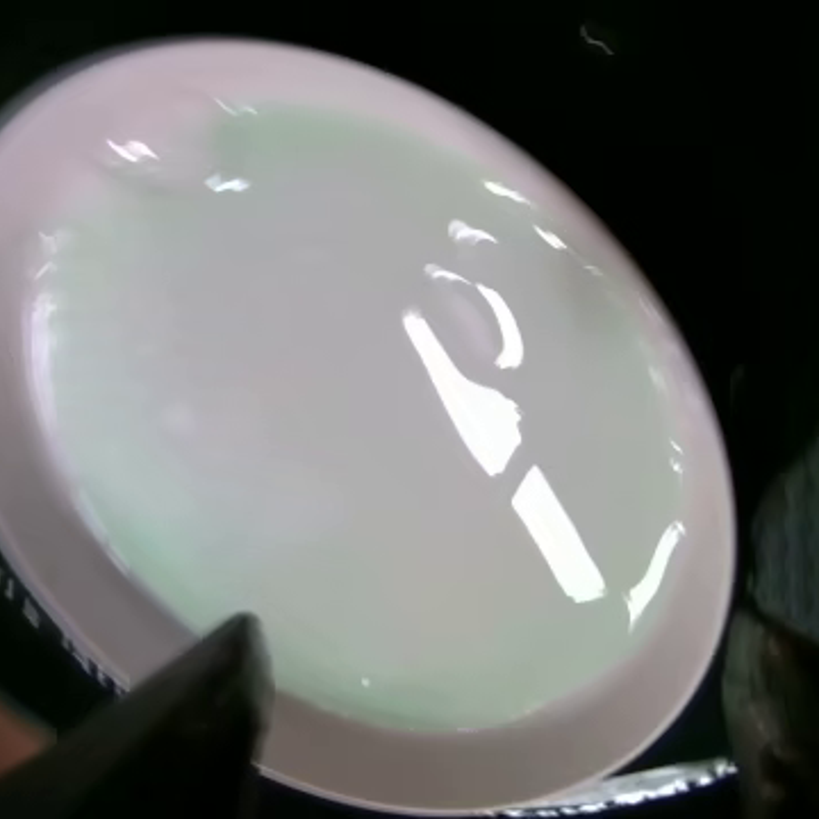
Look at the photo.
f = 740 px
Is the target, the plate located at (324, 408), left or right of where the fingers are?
Left.
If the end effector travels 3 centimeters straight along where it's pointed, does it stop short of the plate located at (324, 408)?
yep
